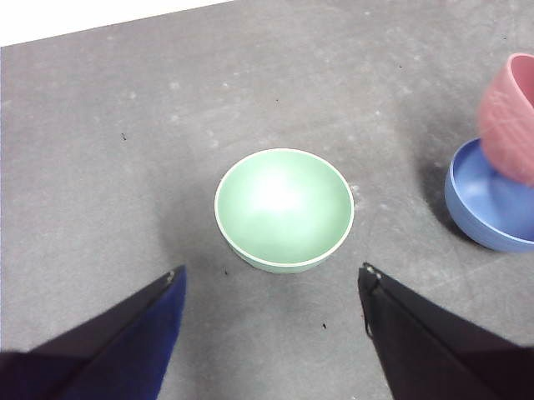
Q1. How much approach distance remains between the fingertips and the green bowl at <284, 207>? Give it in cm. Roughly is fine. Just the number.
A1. 33

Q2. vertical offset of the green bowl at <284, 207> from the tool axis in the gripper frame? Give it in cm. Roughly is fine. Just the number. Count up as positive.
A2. -11

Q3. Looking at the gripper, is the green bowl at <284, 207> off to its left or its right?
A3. right

